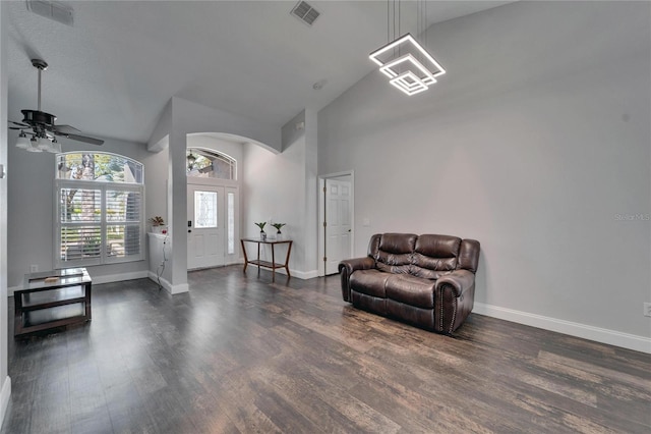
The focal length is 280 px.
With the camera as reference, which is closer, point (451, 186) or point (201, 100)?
point (451, 186)

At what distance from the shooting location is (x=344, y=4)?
3479 mm

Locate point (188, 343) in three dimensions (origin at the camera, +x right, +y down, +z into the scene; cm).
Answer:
(-135, 125, 275)

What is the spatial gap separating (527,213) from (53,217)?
7.14 m

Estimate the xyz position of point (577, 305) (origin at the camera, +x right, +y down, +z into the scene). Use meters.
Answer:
(2.68, 0.94, 2.95)

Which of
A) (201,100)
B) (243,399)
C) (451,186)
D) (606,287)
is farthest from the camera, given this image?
(201,100)

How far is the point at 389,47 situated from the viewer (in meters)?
2.28

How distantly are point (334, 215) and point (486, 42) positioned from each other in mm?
3668

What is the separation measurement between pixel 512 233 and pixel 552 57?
1997mm

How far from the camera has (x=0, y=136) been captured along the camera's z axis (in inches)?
69.8

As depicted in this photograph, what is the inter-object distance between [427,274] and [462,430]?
2.12 metres

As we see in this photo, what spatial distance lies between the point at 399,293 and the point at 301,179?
3098 mm

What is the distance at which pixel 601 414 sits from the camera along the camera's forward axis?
1791 millimetres

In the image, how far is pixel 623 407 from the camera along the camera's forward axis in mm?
1856

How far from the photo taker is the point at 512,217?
132 inches

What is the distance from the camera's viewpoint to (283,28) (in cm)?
359

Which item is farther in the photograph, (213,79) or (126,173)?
(126,173)

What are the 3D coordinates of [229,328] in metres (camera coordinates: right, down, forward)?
(-1.08, 1.25, 3.11)

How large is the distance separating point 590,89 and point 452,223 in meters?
1.97

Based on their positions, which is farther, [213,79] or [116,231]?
[116,231]

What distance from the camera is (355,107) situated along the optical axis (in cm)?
498

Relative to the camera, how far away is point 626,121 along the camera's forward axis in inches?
106

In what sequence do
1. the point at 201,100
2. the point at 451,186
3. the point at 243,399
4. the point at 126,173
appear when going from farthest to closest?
the point at 126,173 > the point at 201,100 > the point at 451,186 > the point at 243,399
